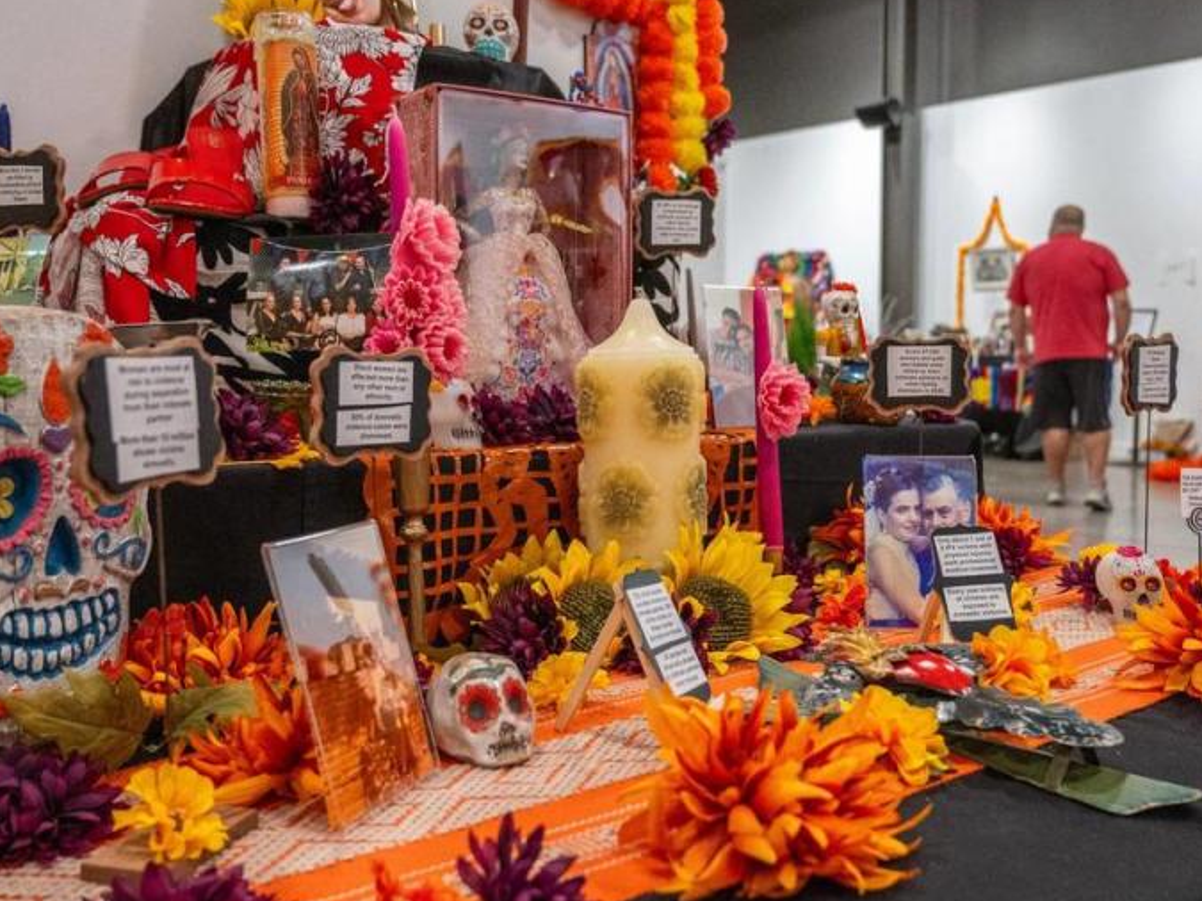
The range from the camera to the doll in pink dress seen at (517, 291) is 170.1 cm.
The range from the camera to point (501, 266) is 168.8 cm.
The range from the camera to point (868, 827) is 99.3 cm.
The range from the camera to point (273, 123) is 173.4 cm.
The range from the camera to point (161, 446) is 105.0 cm.
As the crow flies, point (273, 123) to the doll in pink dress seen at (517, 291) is 34.2 cm.
